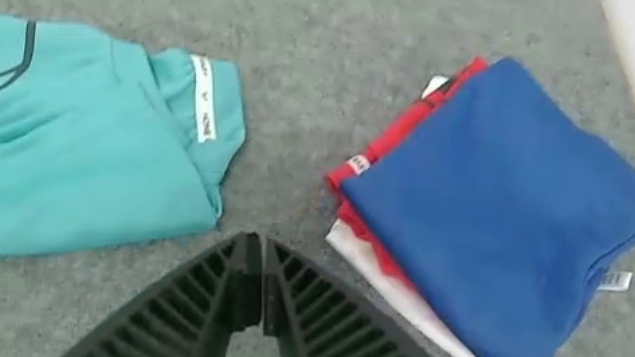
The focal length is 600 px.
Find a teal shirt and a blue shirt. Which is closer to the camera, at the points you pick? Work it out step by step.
Teal shirt: pixel (34, 155), depth: about 29.8 cm
Blue shirt: pixel (497, 207), depth: about 35.0 cm
Comparison: 29.8 < 35.0
Closer to the camera: teal shirt
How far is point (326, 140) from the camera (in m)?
0.387
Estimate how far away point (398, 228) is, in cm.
31.8
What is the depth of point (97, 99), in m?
0.319
